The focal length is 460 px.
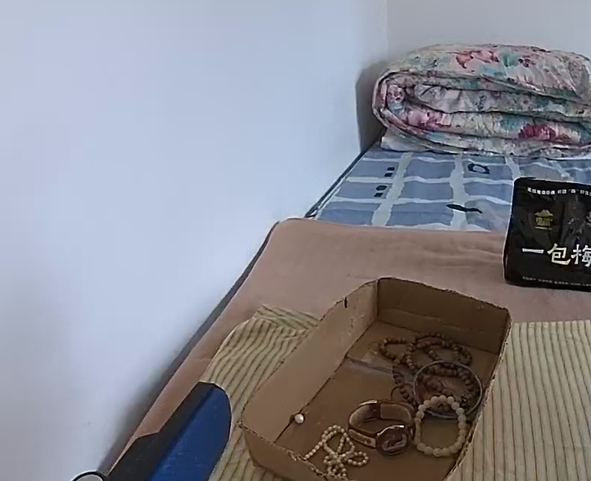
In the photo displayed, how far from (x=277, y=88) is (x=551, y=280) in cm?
54.9

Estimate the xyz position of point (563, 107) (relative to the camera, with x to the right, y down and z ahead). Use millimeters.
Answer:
(751, -399, 1132)

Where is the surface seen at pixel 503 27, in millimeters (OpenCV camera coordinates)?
(741, -825, 1490)

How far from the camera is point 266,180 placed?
0.782m

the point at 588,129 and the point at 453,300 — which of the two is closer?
the point at 453,300

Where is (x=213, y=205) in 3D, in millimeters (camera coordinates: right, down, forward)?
(-113, -47, 626)

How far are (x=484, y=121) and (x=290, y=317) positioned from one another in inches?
37.83

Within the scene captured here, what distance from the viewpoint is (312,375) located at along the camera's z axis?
44.4cm

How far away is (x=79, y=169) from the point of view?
1.289 ft

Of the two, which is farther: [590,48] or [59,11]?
[590,48]

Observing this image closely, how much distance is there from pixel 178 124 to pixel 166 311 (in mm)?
219

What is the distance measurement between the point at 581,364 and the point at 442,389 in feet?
0.555

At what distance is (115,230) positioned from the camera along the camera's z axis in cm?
44.8

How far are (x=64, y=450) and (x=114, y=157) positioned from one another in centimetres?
28.1

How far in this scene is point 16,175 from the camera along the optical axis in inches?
12.70

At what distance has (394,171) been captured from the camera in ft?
3.892

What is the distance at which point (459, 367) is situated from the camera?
43.8 centimetres

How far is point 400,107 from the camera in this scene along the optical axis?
1.280 metres

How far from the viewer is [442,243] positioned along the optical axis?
0.731 meters

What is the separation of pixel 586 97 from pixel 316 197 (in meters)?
0.815

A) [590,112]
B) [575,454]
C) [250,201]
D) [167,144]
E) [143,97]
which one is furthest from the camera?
[590,112]

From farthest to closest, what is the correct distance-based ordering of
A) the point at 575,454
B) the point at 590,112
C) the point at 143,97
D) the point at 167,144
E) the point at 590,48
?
the point at 590,48 > the point at 590,112 > the point at 167,144 > the point at 143,97 > the point at 575,454

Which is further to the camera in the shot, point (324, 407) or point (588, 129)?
point (588, 129)
